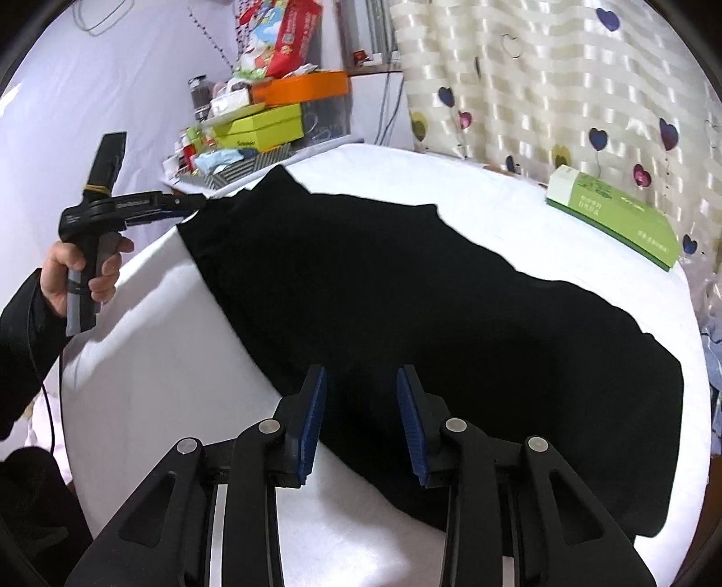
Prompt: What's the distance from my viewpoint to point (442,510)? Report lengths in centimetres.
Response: 10.2

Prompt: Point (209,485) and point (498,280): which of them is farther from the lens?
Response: point (498,280)

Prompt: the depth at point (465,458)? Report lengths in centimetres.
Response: 6.1

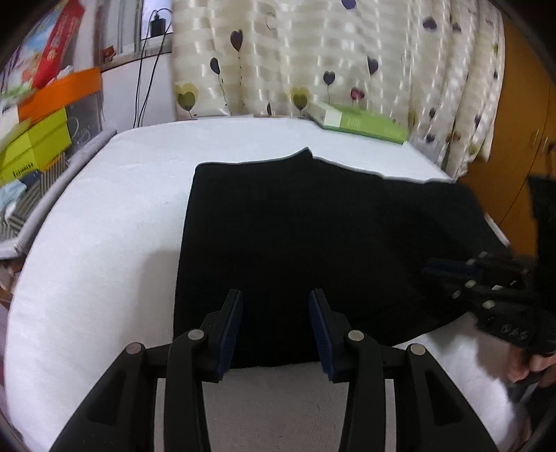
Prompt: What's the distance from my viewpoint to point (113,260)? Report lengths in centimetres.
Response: 14.0

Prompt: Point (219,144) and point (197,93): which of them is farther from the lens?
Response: point (197,93)

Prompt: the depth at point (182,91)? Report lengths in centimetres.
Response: 37.5

